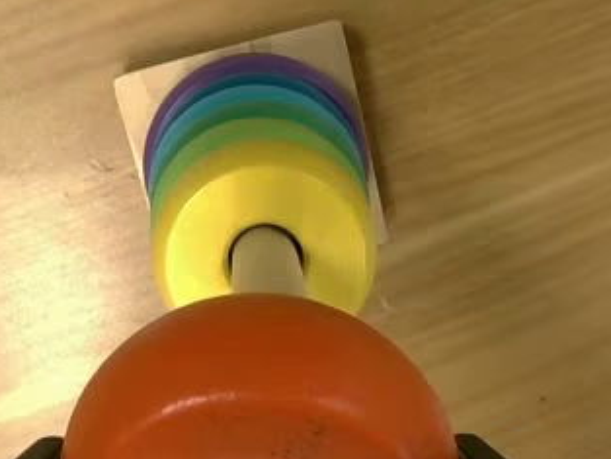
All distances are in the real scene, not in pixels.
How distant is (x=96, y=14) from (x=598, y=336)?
241 millimetres

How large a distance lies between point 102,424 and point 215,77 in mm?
175

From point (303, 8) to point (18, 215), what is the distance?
137 mm

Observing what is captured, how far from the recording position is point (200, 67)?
0.868ft

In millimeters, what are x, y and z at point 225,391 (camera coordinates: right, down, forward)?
(-8, 16, 75)

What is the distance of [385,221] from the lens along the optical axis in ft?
1.01

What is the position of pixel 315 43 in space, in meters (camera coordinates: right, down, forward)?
(0.003, -0.065, 0.268)

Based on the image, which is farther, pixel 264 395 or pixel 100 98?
pixel 100 98

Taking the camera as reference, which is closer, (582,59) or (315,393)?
(315,393)

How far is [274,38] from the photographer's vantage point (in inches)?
10.44

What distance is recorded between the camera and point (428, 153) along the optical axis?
0.30 metres

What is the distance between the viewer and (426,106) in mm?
298

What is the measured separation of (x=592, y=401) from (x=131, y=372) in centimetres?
29.9

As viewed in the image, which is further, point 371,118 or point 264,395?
point 371,118

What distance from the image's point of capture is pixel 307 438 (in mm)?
76

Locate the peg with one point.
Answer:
(264,260)

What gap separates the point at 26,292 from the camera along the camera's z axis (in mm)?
302

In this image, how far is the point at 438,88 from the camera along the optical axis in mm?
297
